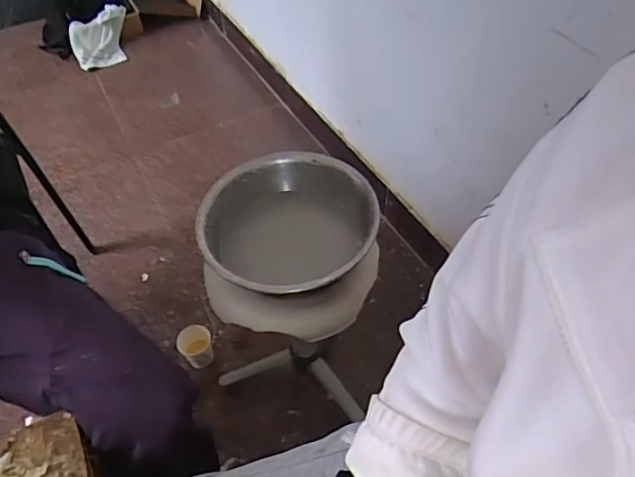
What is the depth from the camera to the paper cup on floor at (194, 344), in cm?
112.7
